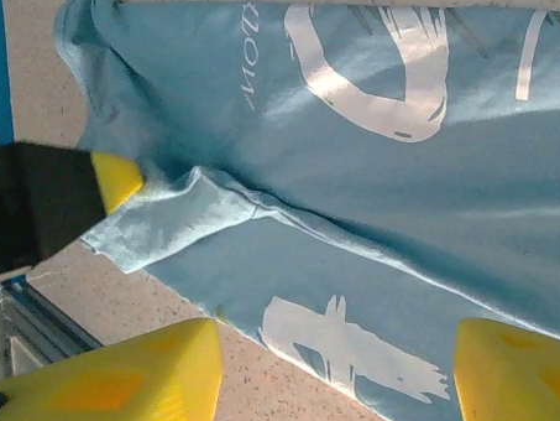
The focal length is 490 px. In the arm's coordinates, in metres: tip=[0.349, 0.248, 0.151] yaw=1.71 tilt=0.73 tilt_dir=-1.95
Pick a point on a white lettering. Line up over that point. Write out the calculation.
White lettering: pixel (371, 110)
Spot straight below the gripper: (539, 208)
Offset right in the picture ≈ -0.078 m
Offset up in the picture ≈ 0.041 m
Picture right, in the arm's axes = (cos(yaw), sin(yaw)) = (cos(1.71), sin(1.71)) = (-0.139, 0.990)
Picture up, in the arm's axes = (-sin(yaw), cos(yaw)) = (-0.990, -0.139)
Move = offset right × picture right + offset up × picture up = -0.078 × (-0.139, 0.990) + 0.041 × (-0.990, -0.139) = (-0.030, -0.083) m
New position = tip + move = (0.349, 0.248) + (-0.030, -0.083) = (0.319, 0.165) m
Length of the move = √((-0.030)² + (-0.083)²) = 0.088 m
Lined up before moving (within 0.02 m)? 0.088 ≥ 0.02, so no
